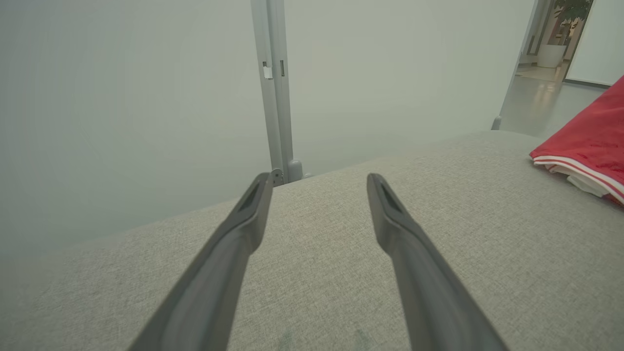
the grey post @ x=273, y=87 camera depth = 555 millimetres
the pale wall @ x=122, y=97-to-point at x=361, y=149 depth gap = 331 millimetres
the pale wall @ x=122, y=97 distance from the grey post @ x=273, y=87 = 296 millimetres
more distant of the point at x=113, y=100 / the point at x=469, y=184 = the point at x=113, y=100
